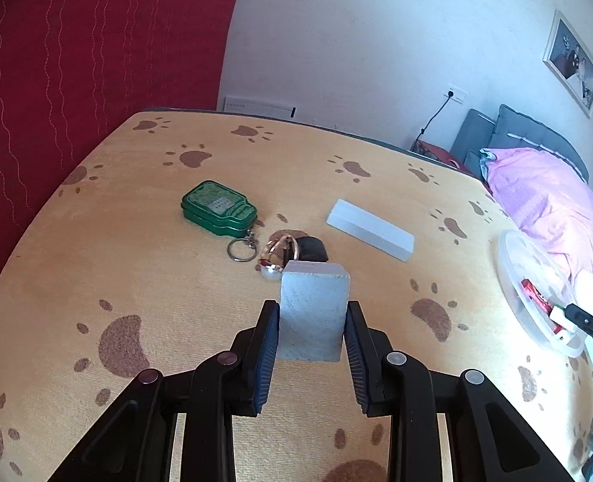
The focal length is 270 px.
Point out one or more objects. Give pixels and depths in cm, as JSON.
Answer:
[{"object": "paw-print cloth", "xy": [94, 270], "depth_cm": 16.2}, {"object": "grey block", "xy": [314, 313], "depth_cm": 11.2}, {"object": "green tin", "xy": [219, 209], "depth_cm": 21.6}, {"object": "long white bar", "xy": [372, 229], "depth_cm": 25.0}]

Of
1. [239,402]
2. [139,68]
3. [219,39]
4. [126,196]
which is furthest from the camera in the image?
[219,39]

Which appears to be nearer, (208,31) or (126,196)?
(126,196)

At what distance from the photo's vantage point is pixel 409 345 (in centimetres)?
18.3

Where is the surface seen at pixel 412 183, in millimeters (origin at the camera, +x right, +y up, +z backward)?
(185, 93, -390)

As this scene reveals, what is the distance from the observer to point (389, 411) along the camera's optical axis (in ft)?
0.212

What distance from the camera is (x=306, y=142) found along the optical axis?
0.395 m

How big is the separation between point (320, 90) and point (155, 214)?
4.643 feet

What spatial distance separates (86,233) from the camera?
18.3 cm

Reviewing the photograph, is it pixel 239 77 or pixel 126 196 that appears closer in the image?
pixel 126 196

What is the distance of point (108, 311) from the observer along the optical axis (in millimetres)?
145

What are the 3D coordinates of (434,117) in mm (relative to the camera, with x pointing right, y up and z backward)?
(881, 802, -1412)

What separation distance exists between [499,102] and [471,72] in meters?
0.351

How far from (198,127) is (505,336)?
0.495 metres

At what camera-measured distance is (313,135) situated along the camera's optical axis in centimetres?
42.4

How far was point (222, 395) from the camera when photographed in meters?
0.063

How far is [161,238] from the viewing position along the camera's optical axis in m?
0.203

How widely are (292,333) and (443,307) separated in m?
0.177
